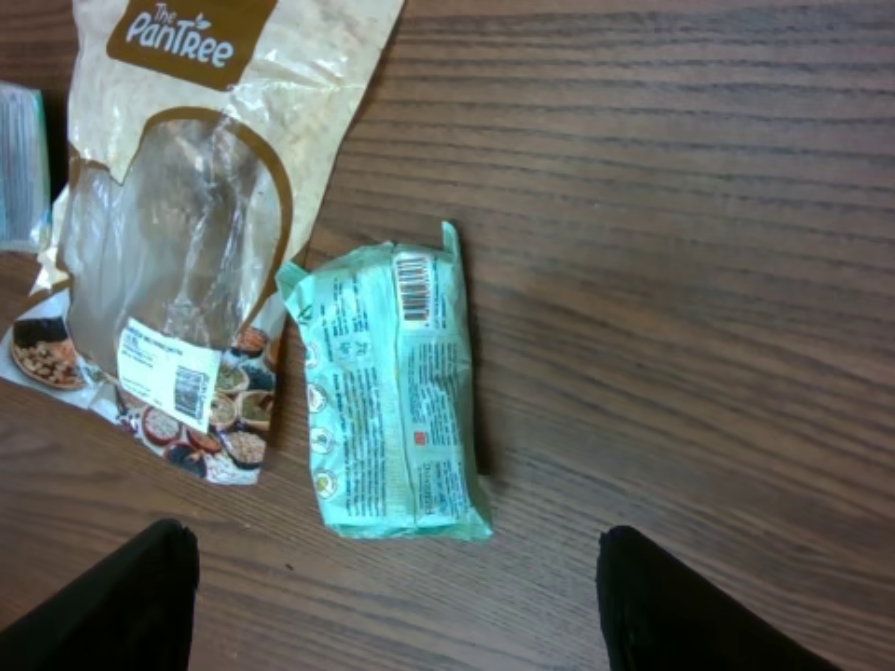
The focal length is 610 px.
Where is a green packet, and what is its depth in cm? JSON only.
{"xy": [375, 308], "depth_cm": 23.8}
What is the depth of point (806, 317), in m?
0.207
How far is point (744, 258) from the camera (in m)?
0.210
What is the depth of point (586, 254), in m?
0.227
